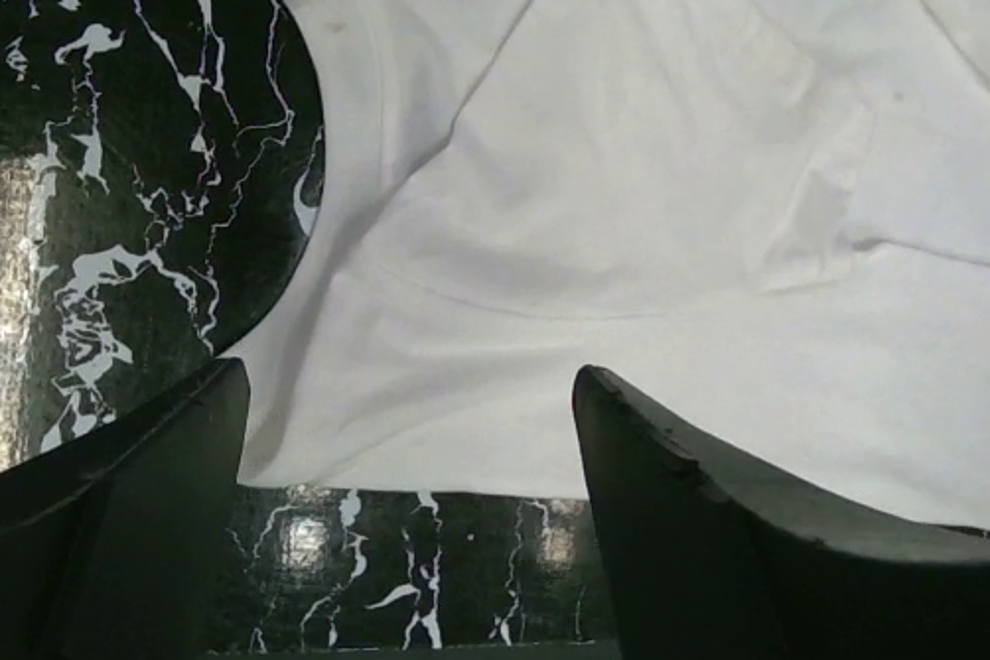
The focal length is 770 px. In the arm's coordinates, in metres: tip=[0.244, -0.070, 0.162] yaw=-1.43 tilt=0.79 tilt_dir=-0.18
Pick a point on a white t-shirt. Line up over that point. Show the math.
White t-shirt: at (691, 127)
Going straight down, the gripper lands at: (293, 285)
Offset right in the image ≈ 0.168 m
Offset up in the image ≈ 0.064 m
Image right, in the arm's axes = (cos(yaw), sin(yaw)) = (cos(-1.43), sin(-1.43)) = (0.140, -0.990)
Image up, in the arm's axes = (-sin(yaw), cos(yaw)) = (0.990, 0.140)
Move = offset right × image right + offset up × image up = 0.168 × (0.140, -0.990) + 0.064 × (0.990, 0.140) = (0.087, -0.157) m
Goal = tip + move = (0.244, -0.070) + (0.087, -0.157) = (0.331, -0.227) m
Distance to move = √(0.087² + (-0.157)²) = 0.179 m
Lined up already (within 0.02 m)? 0.179 ≥ 0.02, so no
